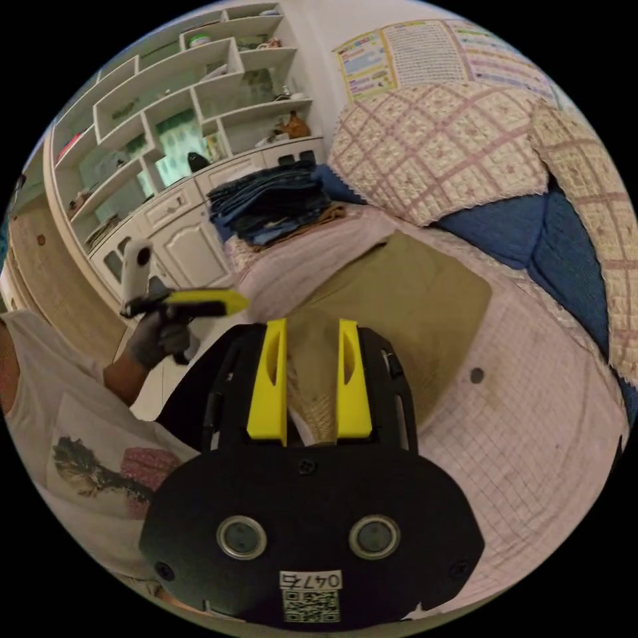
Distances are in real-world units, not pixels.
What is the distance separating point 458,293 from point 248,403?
0.308m

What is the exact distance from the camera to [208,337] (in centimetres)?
115.2

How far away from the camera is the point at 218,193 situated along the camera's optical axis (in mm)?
455

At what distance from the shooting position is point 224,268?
1.238 metres

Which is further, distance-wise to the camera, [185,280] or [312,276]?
[185,280]

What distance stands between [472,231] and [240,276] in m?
0.701

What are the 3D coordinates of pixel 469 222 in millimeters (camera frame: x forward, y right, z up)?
(358, 400, 268)

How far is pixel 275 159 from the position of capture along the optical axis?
913mm

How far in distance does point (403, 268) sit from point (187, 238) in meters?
1.286

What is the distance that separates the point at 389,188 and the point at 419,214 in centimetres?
14.6

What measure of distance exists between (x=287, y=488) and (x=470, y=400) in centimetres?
27.0

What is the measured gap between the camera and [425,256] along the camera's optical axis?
0.298 metres

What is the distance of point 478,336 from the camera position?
0.243 metres

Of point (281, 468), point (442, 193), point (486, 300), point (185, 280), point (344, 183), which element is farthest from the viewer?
point (185, 280)

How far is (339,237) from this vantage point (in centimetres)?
51.0

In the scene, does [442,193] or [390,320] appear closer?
[390,320]

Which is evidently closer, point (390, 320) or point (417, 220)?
point (390, 320)

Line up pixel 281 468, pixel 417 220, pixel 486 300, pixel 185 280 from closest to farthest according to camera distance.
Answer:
pixel 281 468, pixel 486 300, pixel 417 220, pixel 185 280

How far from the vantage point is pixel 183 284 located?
1.130 metres

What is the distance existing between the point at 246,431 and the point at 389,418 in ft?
0.177

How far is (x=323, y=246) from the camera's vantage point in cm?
49.3

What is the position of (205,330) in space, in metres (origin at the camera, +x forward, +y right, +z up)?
(1.188, -0.818, -0.056)

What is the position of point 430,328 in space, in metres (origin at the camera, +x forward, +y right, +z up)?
(0.221, 0.146, -0.008)
